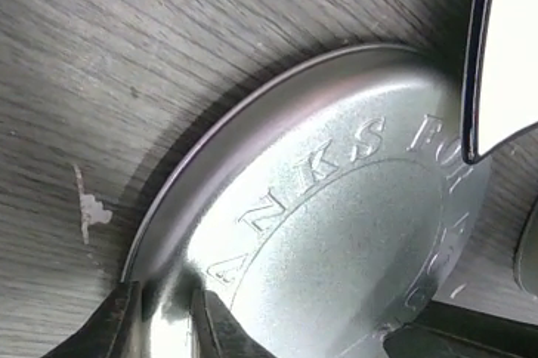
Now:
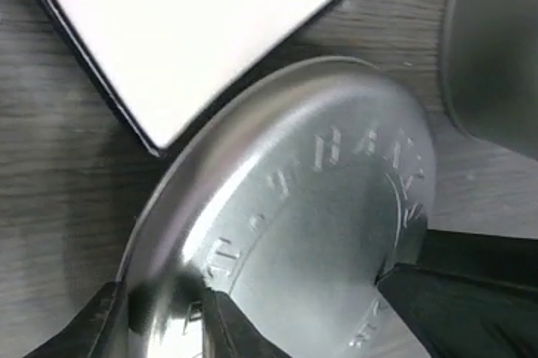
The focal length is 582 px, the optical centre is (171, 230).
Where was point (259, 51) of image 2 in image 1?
out of view
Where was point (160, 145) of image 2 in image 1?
[479, 153]
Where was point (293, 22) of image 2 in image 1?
out of view
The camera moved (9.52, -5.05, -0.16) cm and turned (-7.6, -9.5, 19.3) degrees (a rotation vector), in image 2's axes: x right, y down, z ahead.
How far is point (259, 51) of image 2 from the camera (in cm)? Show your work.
Match in image 1: out of view, so can't triangulate
Depth ≈ 14.7 cm
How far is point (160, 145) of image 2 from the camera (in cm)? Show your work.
Match in image 1: (479, 153)
Lens distortion: small
Without the rotation = (479, 153) rotated by (7.6, 9.5, -19.3) degrees = (565, -71)
Shift in x = 565 - 160 = 405 px
Pixels from centre = 565 - 171 = 394 px
Depth = (focal length * move right - pixels from centre * move ahead) / shift = (582 * 9.52 - 394 * (-0.16)) / 405 = (5540.64 - (-63.04)) / 405 = 5603.68 / 405 = 13.8 cm
